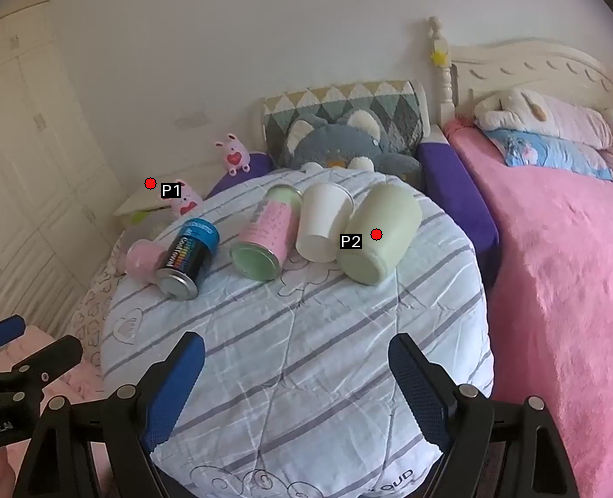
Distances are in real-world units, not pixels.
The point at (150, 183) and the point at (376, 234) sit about 184 cm from each other.
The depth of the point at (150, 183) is 164 cm.
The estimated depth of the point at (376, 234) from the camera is 27 cm.
